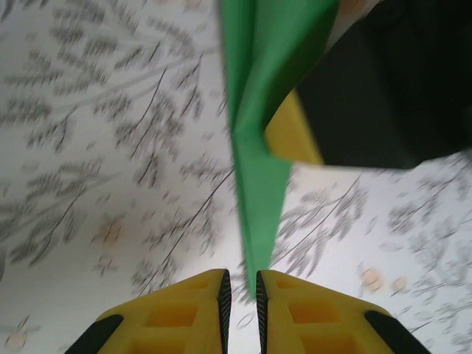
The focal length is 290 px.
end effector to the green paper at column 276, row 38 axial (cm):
9.5
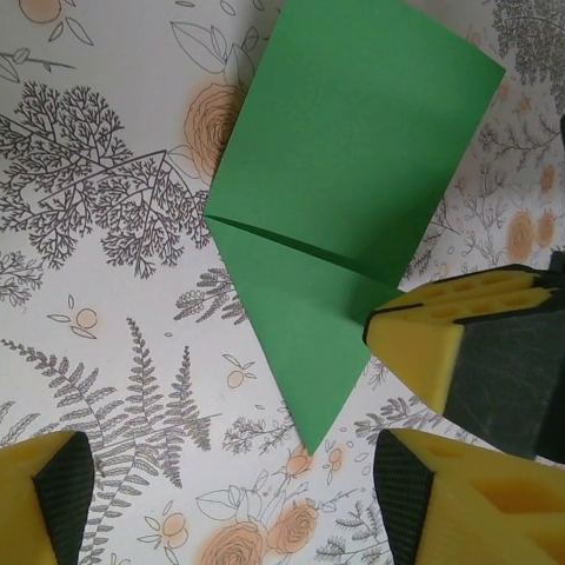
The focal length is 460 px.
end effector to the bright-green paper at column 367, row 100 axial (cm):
11.9
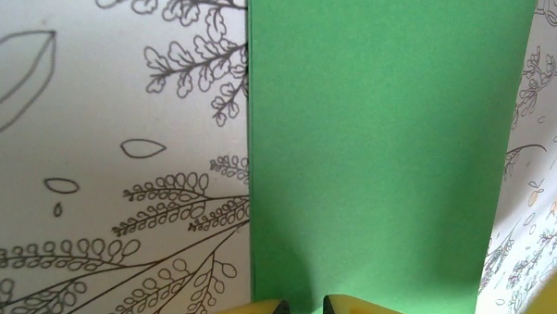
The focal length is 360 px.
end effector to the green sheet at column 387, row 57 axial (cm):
2.2
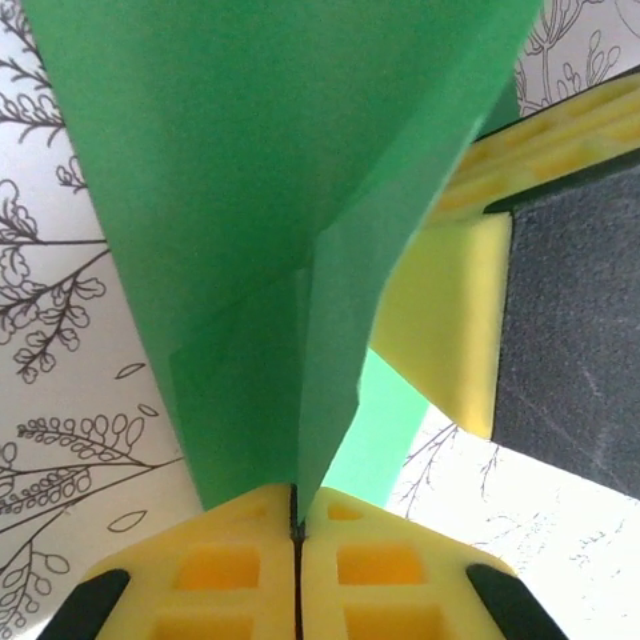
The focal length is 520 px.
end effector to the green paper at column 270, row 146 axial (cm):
2.3
